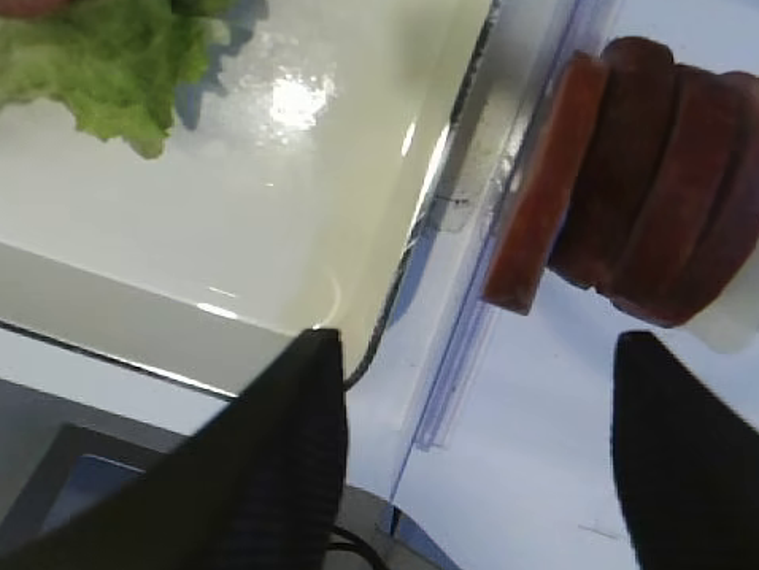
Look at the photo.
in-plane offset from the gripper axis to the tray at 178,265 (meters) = left: 0.090, down: 0.037
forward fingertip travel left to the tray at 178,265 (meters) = 0.110
